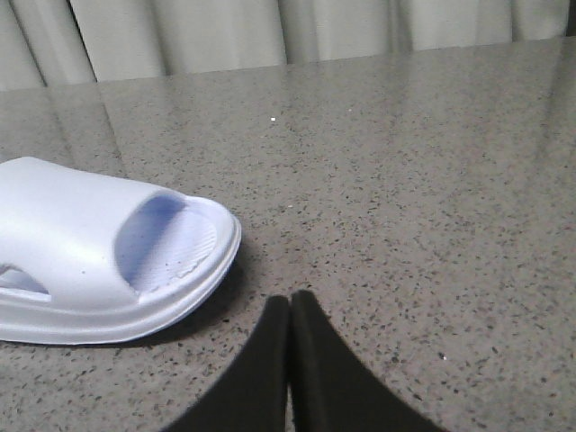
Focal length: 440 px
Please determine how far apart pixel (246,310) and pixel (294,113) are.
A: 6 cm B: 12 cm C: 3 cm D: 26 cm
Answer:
D
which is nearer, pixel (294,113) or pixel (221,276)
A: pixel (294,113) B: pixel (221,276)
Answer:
B
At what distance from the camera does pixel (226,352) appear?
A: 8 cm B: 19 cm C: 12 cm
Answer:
B
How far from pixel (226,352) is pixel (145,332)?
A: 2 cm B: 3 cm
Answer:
B
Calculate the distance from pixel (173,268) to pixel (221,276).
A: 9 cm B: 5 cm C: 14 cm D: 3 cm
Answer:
D
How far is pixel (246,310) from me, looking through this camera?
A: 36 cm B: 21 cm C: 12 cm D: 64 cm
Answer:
B
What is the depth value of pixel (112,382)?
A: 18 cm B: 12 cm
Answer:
A
